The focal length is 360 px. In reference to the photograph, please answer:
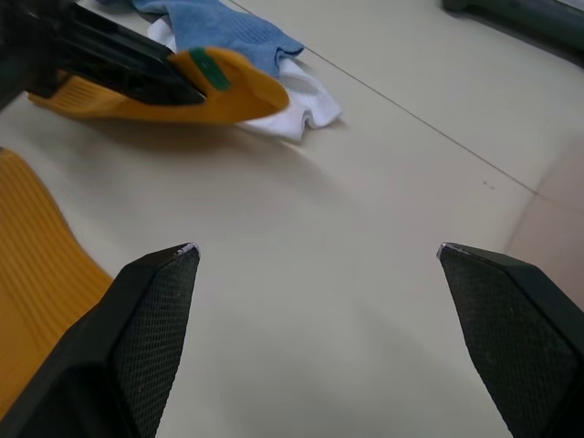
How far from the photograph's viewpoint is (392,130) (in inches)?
11.24

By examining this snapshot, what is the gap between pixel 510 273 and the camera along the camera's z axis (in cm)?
7.2

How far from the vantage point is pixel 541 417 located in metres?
0.063

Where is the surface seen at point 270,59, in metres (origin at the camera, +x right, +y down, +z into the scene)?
(-0.017, -0.123, 0.278)

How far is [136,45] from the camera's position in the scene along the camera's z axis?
183mm

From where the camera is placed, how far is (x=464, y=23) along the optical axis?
1.366ft

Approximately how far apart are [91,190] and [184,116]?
7.2cm

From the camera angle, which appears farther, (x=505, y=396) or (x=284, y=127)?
(x=284, y=127)

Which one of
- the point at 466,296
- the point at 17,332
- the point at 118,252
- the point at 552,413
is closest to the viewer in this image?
the point at 552,413

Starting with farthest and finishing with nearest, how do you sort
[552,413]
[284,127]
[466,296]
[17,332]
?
1. [284,127]
2. [17,332]
3. [466,296]
4. [552,413]

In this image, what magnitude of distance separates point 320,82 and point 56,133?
204 millimetres

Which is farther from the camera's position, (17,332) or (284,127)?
(284,127)

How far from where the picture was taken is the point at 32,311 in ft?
0.544

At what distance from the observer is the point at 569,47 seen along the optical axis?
1.284ft

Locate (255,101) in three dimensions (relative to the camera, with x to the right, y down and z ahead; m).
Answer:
(-0.021, -0.066, 0.204)

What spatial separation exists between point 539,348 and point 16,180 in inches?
9.78

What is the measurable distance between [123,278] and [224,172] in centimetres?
17.1

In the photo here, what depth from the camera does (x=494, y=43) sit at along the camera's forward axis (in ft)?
1.314

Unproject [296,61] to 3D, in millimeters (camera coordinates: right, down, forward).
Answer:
(4, -139, 316)

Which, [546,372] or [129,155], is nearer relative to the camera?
[546,372]

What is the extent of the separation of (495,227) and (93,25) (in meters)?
0.271

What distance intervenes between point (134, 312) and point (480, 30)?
1.607ft

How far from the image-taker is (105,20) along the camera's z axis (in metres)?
0.180
